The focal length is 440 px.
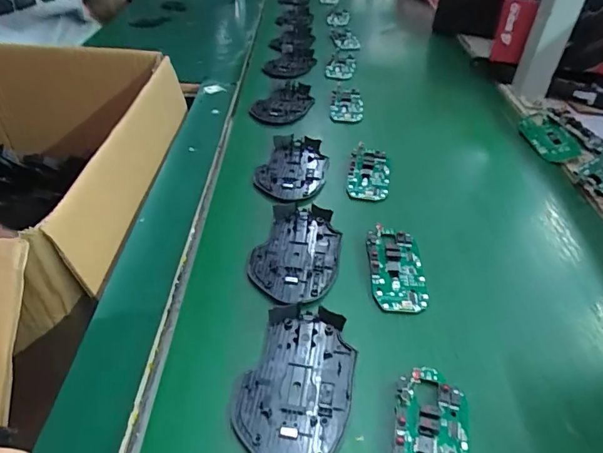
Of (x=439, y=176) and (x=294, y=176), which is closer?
(x=294, y=176)

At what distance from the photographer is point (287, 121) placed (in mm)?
556

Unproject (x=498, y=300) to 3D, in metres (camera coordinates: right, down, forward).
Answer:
(0.164, 0.061, 0.371)

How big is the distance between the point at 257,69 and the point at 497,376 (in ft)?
1.72

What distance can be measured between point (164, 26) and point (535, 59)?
510 millimetres

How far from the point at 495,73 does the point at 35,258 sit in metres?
0.63

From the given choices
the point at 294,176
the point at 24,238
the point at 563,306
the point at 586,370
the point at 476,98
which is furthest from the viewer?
the point at 476,98

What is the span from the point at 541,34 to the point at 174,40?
0.50 metres

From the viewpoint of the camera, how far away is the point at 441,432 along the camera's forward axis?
27.8 centimetres

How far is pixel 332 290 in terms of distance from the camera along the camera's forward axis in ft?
1.19

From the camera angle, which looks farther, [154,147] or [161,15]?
[161,15]

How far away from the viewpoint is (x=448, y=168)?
1.875 feet

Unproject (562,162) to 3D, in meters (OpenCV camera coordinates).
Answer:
(0.301, -0.073, 0.513)

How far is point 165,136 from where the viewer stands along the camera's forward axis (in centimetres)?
56.3

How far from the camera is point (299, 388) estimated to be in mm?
302

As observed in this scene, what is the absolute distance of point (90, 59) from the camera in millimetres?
481

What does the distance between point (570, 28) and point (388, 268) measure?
0.43m

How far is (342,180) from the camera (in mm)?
479

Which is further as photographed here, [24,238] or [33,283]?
[33,283]

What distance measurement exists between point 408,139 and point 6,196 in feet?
1.71

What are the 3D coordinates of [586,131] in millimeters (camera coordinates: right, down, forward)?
(344, -115, 537)

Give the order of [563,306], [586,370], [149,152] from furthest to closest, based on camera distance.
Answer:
[149,152] → [563,306] → [586,370]

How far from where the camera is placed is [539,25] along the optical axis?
1.916 feet
